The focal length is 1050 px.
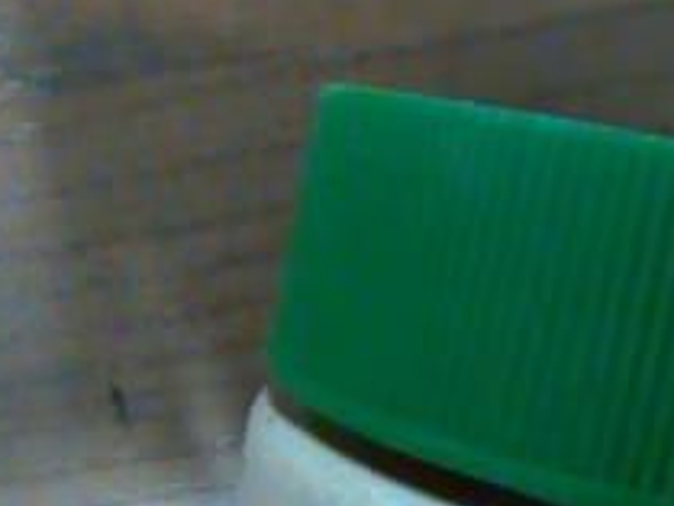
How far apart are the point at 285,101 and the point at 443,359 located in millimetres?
64

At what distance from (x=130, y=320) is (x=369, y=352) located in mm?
64

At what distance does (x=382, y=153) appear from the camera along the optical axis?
0.226 ft

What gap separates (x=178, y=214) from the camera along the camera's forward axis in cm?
12.5

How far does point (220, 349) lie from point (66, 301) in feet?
0.058

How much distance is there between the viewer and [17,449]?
130 mm

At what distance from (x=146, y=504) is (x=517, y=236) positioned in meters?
0.081

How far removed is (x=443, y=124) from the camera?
0.065m

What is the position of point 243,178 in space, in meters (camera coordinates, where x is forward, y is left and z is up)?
(0.124, 0.010, 0.008)

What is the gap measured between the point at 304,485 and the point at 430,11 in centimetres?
6.6

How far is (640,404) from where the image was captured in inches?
2.30

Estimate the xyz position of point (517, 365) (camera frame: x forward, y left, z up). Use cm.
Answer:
(6.1, -1.1, -0.7)

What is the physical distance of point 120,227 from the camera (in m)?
0.126

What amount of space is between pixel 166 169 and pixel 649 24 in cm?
5.7

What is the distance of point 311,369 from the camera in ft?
0.238

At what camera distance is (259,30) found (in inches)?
4.81

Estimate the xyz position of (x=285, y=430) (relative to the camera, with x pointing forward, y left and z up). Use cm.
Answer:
(7.5, 0.3, -1.2)

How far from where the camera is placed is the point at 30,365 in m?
0.129
